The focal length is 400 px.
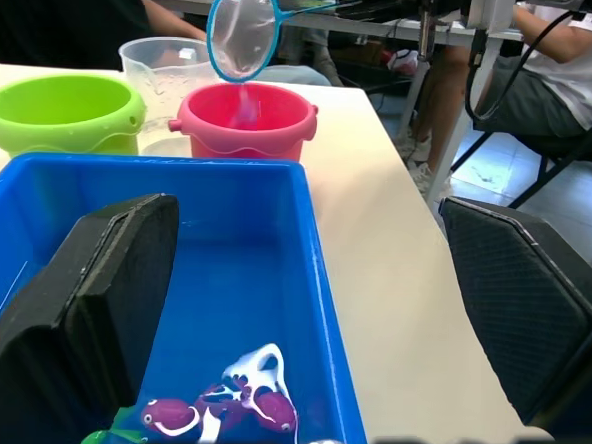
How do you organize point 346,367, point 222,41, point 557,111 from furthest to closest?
point 557,111
point 222,41
point 346,367

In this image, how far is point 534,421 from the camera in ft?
0.220

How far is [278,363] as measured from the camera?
0.208 meters

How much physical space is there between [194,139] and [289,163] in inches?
3.30

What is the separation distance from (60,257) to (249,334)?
181 millimetres

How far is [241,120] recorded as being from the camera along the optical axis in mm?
371

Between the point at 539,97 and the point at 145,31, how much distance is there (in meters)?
1.160

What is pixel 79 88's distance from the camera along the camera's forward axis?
347mm

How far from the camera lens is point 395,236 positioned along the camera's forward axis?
0.362m

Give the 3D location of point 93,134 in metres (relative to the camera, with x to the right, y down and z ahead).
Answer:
(-0.146, -0.063, 0.278)

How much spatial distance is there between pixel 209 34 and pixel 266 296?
0.741 feet

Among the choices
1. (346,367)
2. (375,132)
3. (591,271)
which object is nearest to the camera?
(591,271)

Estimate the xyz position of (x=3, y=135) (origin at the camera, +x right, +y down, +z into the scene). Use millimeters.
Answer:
(-201, -60, 263)

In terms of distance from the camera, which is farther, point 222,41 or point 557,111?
point 557,111

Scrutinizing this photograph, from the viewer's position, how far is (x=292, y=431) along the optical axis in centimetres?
17.6

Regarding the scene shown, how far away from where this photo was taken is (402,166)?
0.461m

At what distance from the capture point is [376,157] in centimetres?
47.1

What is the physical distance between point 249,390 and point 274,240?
13.3cm

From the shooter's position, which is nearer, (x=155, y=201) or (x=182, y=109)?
(x=155, y=201)

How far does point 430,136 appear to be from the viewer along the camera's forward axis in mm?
1590

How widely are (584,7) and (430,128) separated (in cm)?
128.3

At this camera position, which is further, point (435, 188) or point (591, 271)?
point (435, 188)

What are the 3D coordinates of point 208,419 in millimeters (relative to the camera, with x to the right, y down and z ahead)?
(-39, 89, 173)
